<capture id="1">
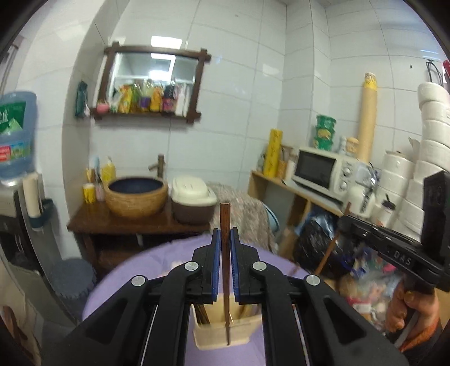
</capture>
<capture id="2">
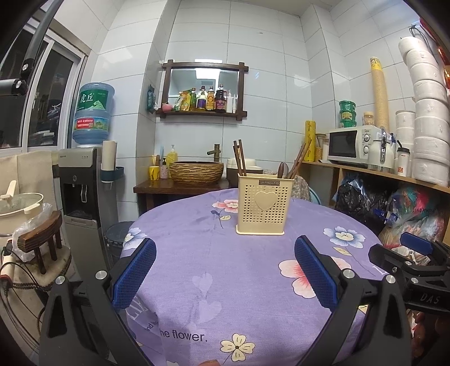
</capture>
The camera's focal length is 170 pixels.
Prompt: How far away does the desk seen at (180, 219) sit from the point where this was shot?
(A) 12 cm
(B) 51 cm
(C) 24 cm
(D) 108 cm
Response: (B)

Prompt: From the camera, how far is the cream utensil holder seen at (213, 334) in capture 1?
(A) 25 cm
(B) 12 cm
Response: (A)

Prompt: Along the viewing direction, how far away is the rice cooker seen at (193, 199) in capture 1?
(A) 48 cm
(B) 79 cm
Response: (B)

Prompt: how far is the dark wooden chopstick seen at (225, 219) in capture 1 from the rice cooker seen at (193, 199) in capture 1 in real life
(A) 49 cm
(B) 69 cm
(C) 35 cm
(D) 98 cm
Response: (B)

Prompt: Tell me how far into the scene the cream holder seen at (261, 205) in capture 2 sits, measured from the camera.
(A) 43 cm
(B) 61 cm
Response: (A)

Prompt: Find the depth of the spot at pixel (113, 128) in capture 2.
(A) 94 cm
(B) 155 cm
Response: (A)

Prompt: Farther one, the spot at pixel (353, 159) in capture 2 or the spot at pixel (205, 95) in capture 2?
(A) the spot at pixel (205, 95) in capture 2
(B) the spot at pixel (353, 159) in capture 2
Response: (A)

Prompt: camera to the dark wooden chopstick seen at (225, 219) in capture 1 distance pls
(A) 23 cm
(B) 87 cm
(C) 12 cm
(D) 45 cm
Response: (C)

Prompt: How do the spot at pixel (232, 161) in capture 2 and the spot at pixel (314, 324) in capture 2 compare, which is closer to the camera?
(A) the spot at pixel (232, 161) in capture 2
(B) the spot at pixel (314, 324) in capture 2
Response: (B)

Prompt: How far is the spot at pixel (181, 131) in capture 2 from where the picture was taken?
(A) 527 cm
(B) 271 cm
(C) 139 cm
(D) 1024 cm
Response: (C)

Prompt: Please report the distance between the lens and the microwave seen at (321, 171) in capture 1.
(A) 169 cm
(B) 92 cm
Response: (B)

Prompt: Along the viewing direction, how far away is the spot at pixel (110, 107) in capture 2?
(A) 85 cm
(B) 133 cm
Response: (A)

